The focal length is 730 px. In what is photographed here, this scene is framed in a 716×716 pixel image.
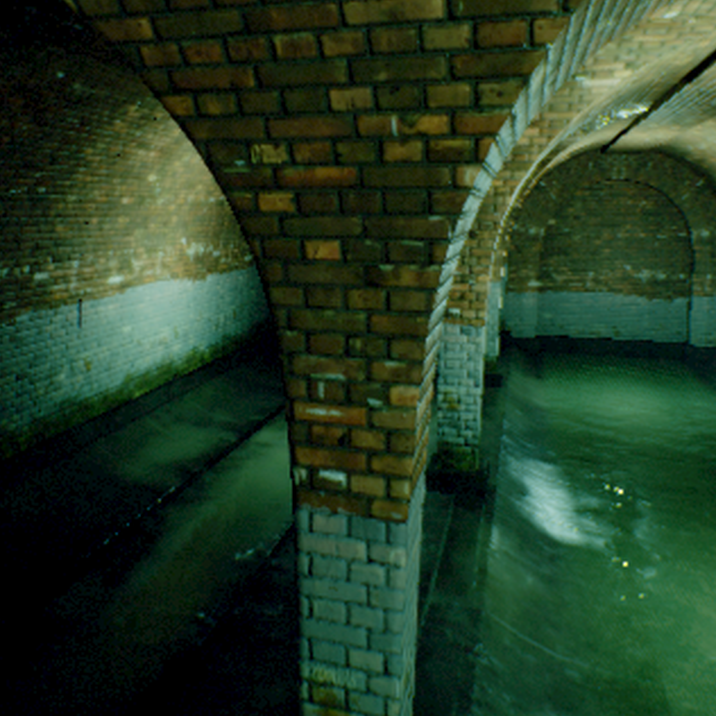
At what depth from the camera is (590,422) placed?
41.4 ft

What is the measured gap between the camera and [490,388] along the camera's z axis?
1271 centimetres

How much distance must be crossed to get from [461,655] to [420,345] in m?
3.29

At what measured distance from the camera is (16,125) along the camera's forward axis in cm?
648

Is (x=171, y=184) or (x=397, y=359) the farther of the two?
(x=171, y=184)

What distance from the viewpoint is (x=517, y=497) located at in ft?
27.5

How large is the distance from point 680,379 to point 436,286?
14122 millimetres

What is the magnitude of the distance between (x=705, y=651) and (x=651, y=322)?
1180 cm

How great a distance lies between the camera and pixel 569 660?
5.77 metres

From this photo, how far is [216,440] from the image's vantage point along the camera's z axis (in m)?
10.6

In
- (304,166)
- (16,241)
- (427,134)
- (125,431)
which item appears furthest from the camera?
(125,431)

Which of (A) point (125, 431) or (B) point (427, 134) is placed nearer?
(B) point (427, 134)

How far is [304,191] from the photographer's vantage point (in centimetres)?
252

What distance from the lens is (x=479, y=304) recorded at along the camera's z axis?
764 centimetres

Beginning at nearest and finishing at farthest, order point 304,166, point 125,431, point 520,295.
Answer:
point 304,166 < point 125,431 < point 520,295

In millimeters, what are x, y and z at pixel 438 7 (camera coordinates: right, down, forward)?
(225, -1013, 2015)

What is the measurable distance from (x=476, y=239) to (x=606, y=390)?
8.42 meters

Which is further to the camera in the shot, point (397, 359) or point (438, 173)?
point (397, 359)

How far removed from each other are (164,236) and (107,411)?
2.81 m

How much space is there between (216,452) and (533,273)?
9.67 meters

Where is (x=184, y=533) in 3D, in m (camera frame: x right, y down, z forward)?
(-1.91, 1.86, 7.95)

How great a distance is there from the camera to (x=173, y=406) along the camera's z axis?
11.2 metres

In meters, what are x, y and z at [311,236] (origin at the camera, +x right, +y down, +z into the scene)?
(-0.18, -0.45, 2.61)
